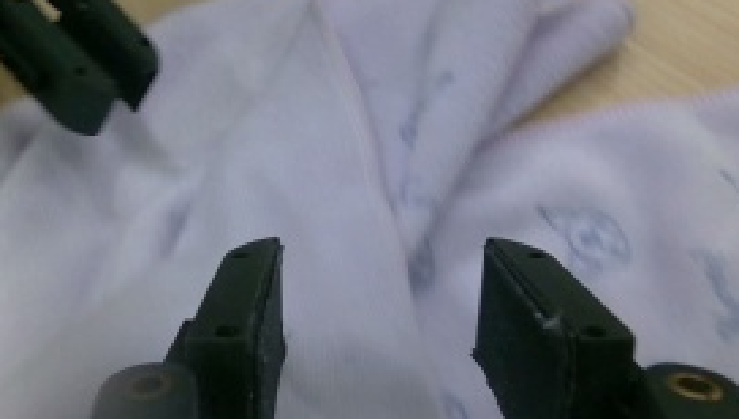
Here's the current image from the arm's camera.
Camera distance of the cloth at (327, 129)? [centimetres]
The depth is 21.5 cm.

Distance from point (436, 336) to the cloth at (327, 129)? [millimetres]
They're about 86 mm apart.

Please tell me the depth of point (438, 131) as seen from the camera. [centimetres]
Somewhere near 20.5 cm.

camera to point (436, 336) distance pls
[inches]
That's 6.7 in.

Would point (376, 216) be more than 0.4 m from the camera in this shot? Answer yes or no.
No

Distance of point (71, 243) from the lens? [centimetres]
Approximately 19.9 cm.

